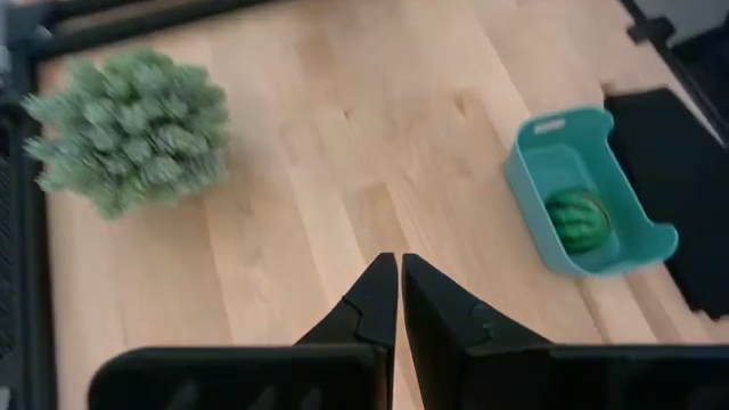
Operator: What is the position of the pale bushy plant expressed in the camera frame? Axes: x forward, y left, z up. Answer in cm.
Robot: (26.6, 16.9, 6.8)
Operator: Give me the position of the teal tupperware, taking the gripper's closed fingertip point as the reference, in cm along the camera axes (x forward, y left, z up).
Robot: (27.9, -19.5, 7.1)
